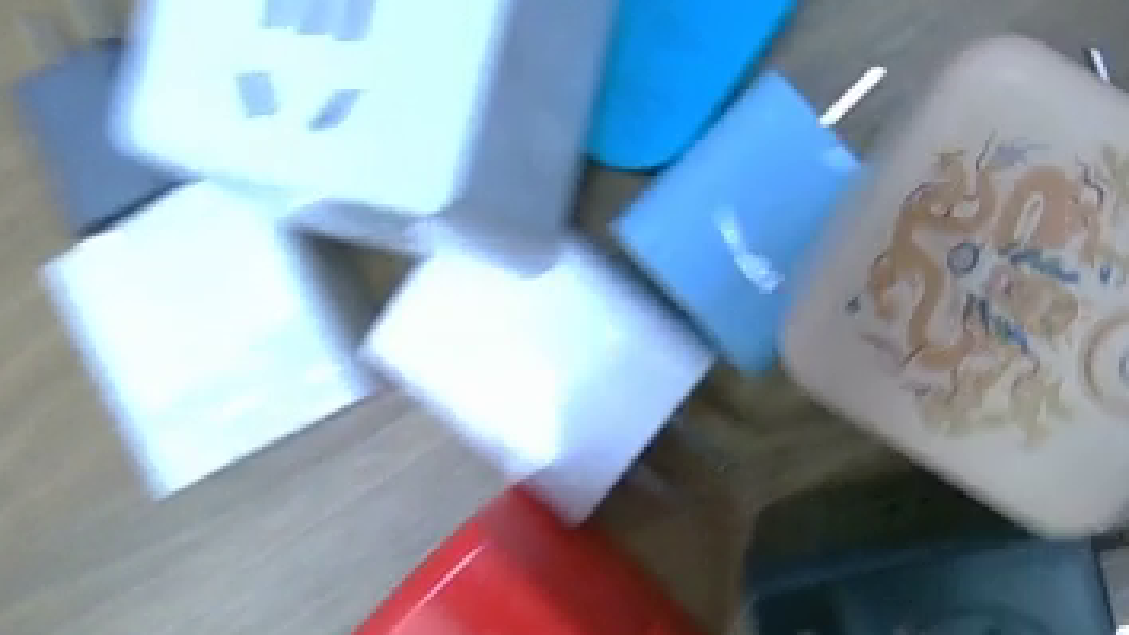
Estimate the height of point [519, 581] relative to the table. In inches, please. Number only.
2.1
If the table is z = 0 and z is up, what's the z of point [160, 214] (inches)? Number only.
1.1
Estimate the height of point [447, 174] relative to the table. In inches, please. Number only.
3.2
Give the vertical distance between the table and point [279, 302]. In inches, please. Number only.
1.0
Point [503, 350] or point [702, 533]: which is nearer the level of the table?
point [702, 533]
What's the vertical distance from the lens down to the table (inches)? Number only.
10.4
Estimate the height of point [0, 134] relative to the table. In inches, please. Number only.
0.0
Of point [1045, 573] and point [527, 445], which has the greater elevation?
point [1045, 573]
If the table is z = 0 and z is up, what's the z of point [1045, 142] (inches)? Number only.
3.0
